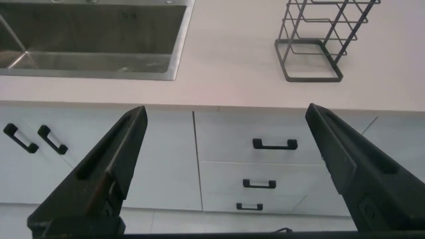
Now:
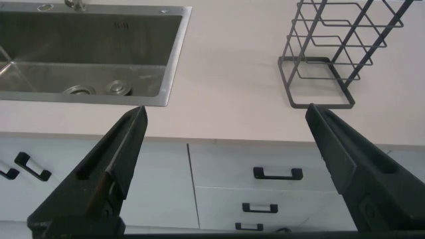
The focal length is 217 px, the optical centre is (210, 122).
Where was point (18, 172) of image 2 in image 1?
[37, 147]
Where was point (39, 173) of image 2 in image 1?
[58, 146]
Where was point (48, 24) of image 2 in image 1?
[61, 15]
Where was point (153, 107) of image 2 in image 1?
[161, 82]
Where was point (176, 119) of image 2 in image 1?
[184, 90]
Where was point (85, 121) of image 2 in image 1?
[103, 93]
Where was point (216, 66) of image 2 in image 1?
[218, 47]
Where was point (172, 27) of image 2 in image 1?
[177, 16]
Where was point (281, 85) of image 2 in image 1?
[277, 62]
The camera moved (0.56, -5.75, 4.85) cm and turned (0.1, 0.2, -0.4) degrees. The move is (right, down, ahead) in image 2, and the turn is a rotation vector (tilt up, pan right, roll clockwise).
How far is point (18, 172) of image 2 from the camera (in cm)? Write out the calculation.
In image 1: (37, 147)
Lens distortion: small
Corrected for the turn = (37, 147) rotated by (-0.1, -0.2, 0.4) degrees = (36, 146)
Shift in y = 146 - 172 = -26 px
Pixels from centre = 146 - 122 = 24 px
Depth = (focal length * move down - pixels from centre * move ahead) / shift = (217 * (-5.75) - 24 * 4.85) / (-26) = (-1247.75 - 116.4) / (-26) = -1364.15 / (-26) = 52.5 cm
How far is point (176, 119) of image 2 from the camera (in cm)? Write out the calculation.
In image 1: (184, 90)
Lens distortion: small
Corrected for the turn = (184, 90) rotated by (-0.1, -0.2, 0.4) degrees = (183, 90)
Shift in y = 90 - 119 = -29 px
Pixels from centre = 90 - 122 = -32 px
Depth = (focal length * move down - pixels from centre * move ahead) / shift = (217 * (-5.75) - (-32) * 4.85) / (-29) = (-1247.75 - (-155.2)) / (-29) = -1092.55 / (-29) = 37.7 cm
